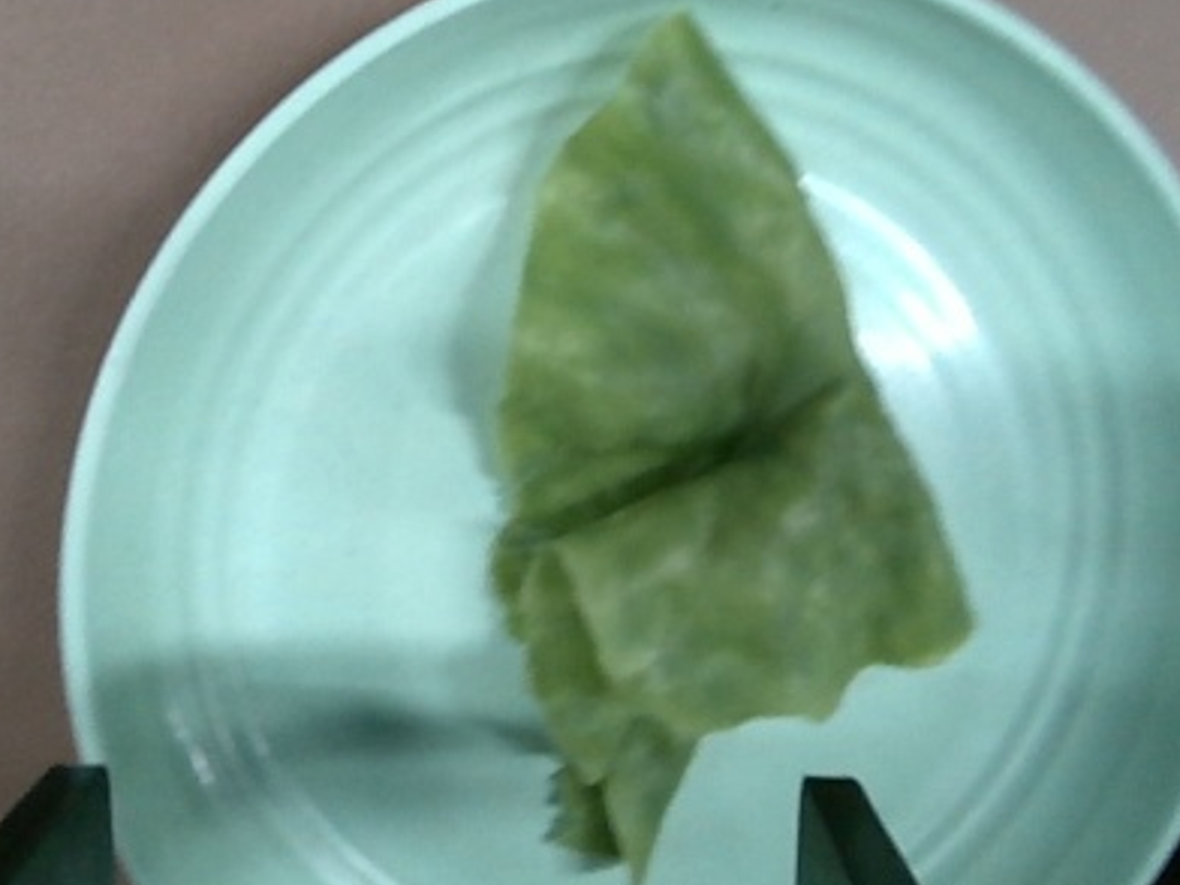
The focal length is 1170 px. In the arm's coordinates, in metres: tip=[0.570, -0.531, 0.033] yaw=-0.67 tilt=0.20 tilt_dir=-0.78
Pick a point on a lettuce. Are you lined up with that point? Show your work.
Lettuce: at (699, 468)
Where the gripper would land: (430, 738)
Offset right in the picture ≈ 0.044 m
Offset up in the picture ≈ 0.046 m
Picture right, in the arm's axes = (cos(yaw), sin(yaw)) = (cos(-0.67), sin(-0.67)) = (0.784, -0.621)
Picture up, in the arm's axes = (-sin(yaw), cos(yaw)) = (0.621, 0.784)
Move = offset right * picture right + offset up * picture up = 0.044 * (0.784, -0.621) + 0.046 * (0.621, 0.784) = (0.063, 0.009) m
New position = tip + move = (0.570, -0.531) + (0.063, 0.009) = (0.633, -0.522) m
Distance to move = sqrt(0.063^2 + 0.009^2) = 0.064 m
Lined up (within 0.02 m)? 0.064 >= 0.02, so no
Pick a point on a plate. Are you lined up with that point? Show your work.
Plate: at (308, 468)
Where the gripper would land: (430, 738)
Offset right in the picture ≈ -0.019 m
Offset up in the picture ≈ 0.048 m
Picture right, in the arm's axes = (cos(yaw), sin(yaw)) = (cos(-0.67), sin(-0.67)) = (0.784, -0.621)
Picture up, in the arm's axes = (-sin(yaw), cos(yaw)) = (0.621, 0.784)
Move = offset right * picture right + offset up * picture up = -0.019 * (0.784, -0.621) + 0.048 * (0.621, 0.784) = (0.015, 0.049) m
New position = tip + move = (0.570, -0.531) + (0.015, 0.049) = (0.585, -0.482) m
Distance to move = sqrt(0.015^2 + 0.049^2) = 0.051 m
Lined up (within 0.02 m)? 0.051 >= 0.02, so no
